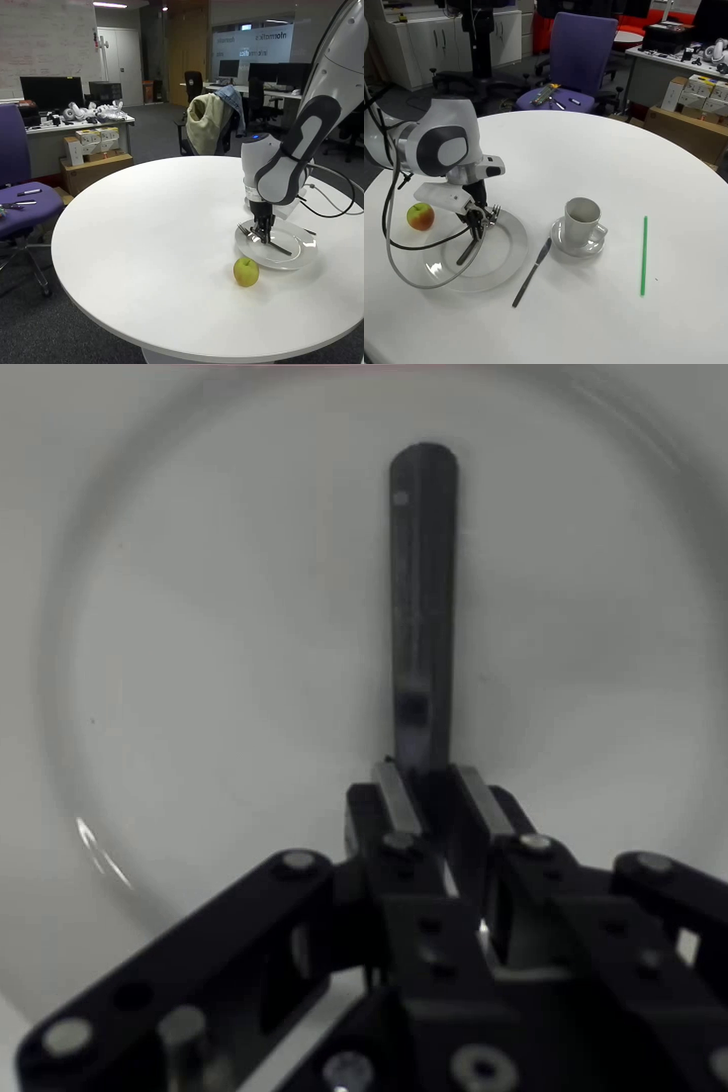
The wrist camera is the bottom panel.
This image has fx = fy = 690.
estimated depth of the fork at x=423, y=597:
16 centimetres
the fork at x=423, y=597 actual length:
8 centimetres
